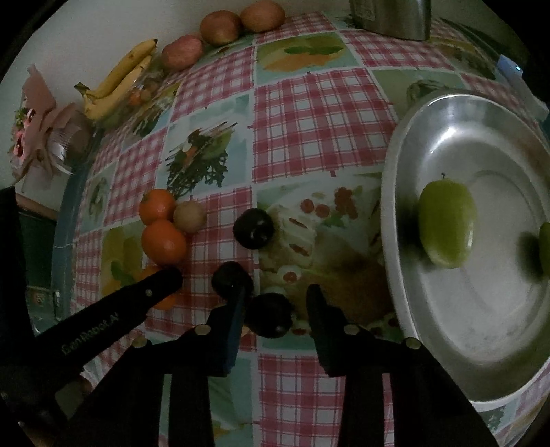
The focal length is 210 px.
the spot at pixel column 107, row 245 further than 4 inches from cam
yes
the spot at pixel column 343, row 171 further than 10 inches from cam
no
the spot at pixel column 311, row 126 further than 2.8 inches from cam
yes
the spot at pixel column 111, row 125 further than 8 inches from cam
yes
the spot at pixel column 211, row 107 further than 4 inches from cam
yes
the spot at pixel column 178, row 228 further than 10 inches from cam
no
